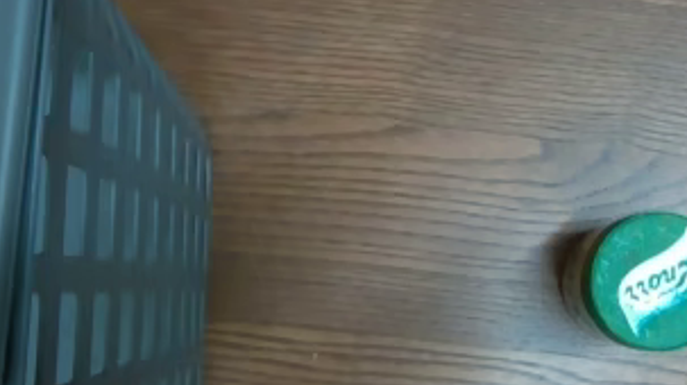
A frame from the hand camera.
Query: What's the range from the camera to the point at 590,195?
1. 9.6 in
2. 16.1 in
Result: 2
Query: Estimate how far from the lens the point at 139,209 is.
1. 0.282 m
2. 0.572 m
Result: 1
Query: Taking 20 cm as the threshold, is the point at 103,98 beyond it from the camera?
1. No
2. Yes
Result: 2
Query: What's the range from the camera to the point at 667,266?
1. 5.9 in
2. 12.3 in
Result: 2
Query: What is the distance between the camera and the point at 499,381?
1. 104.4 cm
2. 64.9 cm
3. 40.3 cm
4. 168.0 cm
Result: 3
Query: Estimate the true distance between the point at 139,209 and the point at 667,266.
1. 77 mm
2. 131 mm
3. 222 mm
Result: 3
